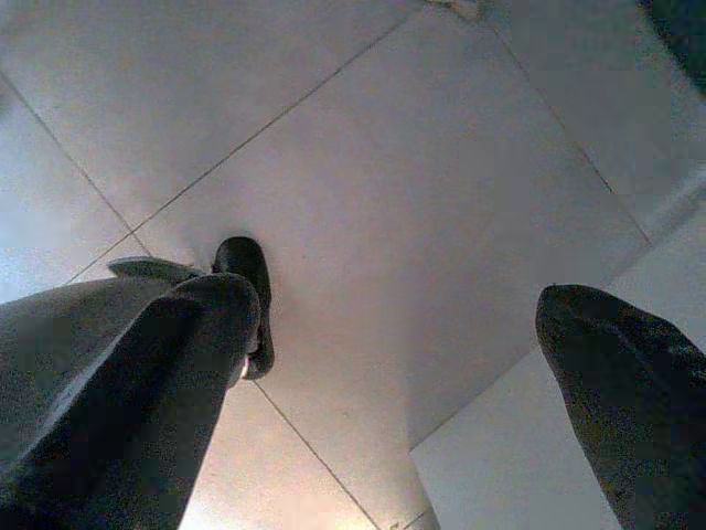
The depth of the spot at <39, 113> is 57.9 centimeters.
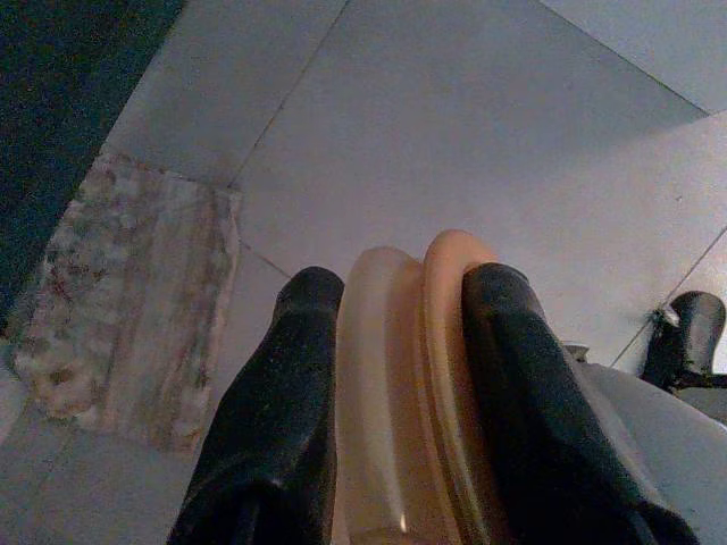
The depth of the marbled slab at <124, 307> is 69.2 centimeters.
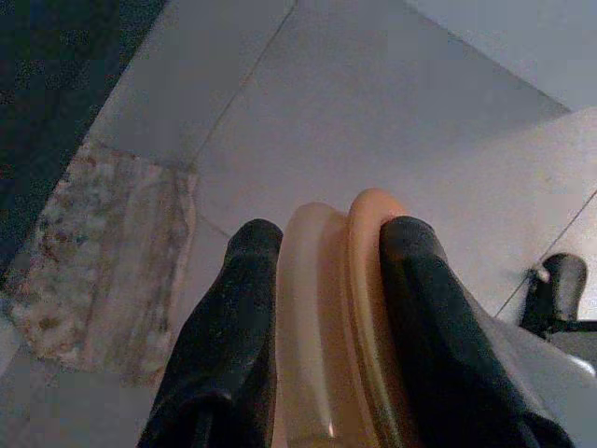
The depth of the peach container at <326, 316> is 7.1 centimeters.
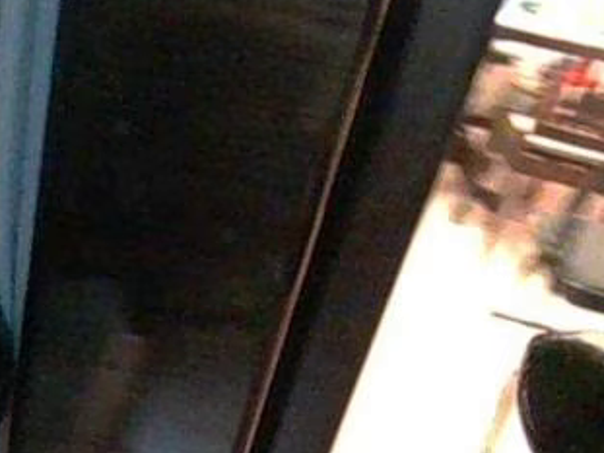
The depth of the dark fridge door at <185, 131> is 7.4 centimeters.
